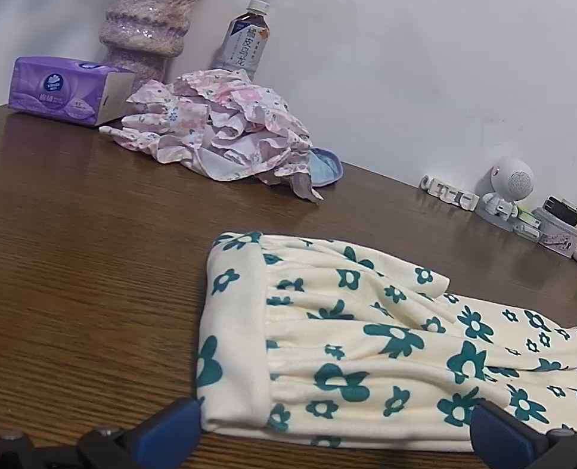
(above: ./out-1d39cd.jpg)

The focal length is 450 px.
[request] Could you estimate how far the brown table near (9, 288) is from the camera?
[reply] Approximately 19.1 centimetres
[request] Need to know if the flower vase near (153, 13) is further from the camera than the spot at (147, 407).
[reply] Yes
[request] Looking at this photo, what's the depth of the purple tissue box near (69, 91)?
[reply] Approximately 46.0 centimetres
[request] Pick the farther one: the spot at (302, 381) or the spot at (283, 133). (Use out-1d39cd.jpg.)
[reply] The spot at (283, 133)
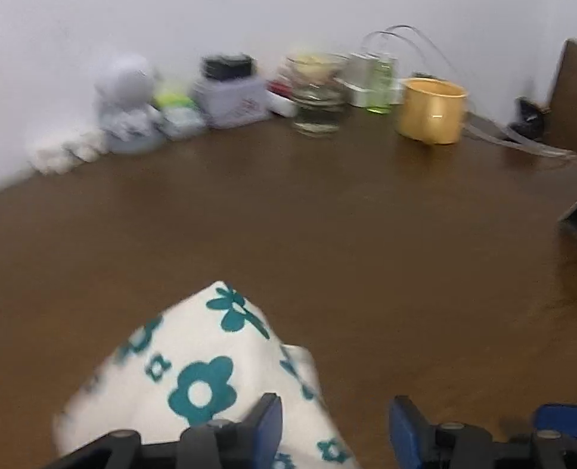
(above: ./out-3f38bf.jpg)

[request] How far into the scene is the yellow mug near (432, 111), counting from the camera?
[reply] Approximately 56.4 centimetres
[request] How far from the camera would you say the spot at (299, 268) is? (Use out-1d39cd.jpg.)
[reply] Approximately 20.8 centimetres
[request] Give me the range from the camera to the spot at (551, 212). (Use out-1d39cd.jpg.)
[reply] Approximately 80.2 centimetres
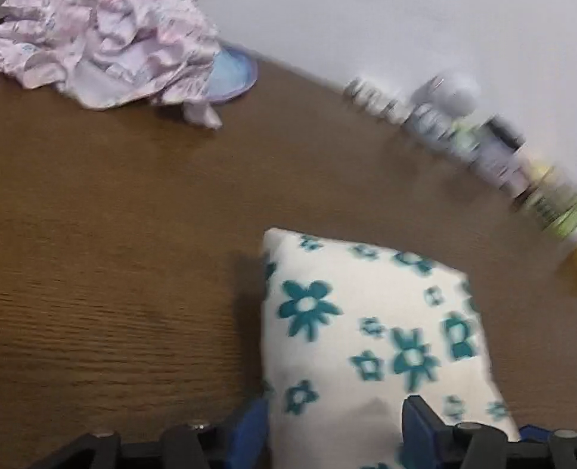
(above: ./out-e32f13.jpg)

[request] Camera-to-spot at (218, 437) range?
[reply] Approximately 9.9 centimetres
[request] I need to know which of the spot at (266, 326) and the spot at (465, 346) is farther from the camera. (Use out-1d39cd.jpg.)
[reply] The spot at (465, 346)
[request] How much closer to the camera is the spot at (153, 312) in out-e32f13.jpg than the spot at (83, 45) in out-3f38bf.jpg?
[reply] 32.8 centimetres
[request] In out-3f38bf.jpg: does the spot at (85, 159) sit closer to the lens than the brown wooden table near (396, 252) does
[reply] No
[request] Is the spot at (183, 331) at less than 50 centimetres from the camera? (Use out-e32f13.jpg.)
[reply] Yes
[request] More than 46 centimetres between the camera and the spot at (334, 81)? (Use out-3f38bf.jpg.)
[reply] Yes
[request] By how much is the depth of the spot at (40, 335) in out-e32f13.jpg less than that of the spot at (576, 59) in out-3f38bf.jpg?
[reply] 77.9 centimetres
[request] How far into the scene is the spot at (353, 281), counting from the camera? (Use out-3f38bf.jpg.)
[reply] Approximately 34.3 centimetres
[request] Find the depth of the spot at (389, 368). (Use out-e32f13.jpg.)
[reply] Approximately 18.1 centimetres
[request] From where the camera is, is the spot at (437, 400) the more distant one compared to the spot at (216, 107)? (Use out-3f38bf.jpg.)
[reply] No
